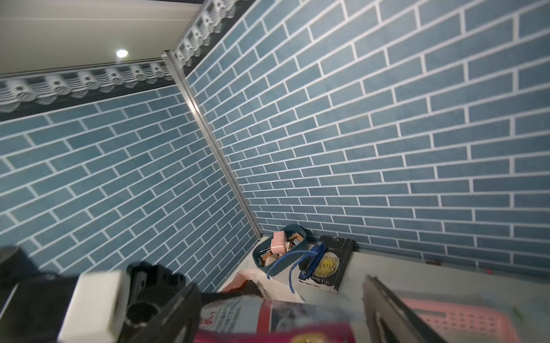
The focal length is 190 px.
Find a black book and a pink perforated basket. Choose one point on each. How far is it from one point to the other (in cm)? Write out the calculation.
Black book: at (327, 276), depth ≈ 67.0 cm
Pink perforated basket: at (470, 320), depth ≈ 39.8 cm
Gap in the image plane ≈ 23.1 cm
Depth gap = 67.0 - 39.8 = 27.2 cm
Distance = √(gap in the image plane² + depth gap²) = √(23.1² + 27.2²) = 35.7 cm
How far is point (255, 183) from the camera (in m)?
0.952
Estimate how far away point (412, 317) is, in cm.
6.6
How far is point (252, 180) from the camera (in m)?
0.953
